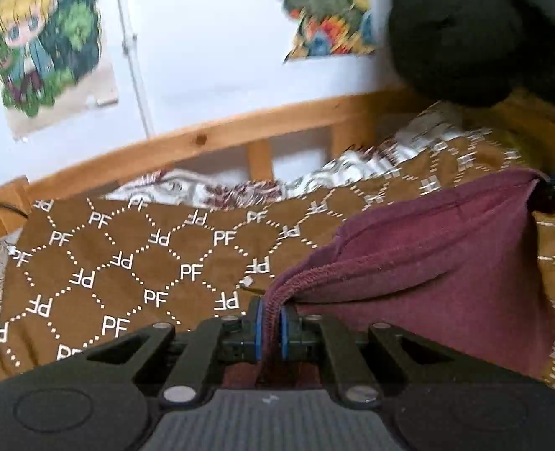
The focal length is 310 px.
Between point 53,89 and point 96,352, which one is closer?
point 96,352

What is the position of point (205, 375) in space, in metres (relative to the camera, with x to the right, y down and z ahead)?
(-0.017, 0.035, 0.066)

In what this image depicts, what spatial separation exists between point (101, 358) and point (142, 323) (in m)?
0.306

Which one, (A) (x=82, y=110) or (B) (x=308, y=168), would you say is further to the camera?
(B) (x=308, y=168)

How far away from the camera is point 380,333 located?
87mm

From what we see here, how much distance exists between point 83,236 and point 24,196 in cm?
24.9

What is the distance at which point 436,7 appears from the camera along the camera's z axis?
1.075 ft

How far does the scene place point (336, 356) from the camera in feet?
0.247

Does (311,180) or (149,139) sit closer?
(149,139)

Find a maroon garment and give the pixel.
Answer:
(427, 269)

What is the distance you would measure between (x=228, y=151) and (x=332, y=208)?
9.60 inches

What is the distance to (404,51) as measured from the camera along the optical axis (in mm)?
407

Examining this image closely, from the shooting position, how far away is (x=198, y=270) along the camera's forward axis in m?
0.433

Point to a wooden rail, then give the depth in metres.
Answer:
(226, 135), 0.560 metres

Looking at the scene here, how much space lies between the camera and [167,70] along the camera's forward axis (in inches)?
20.53

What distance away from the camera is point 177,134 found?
0.530m

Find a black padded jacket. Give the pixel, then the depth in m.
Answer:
(497,21), 0.295 m

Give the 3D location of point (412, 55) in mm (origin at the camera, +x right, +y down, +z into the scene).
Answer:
(212, -266, 401)

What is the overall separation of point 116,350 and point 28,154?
648mm

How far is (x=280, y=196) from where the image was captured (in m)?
0.556
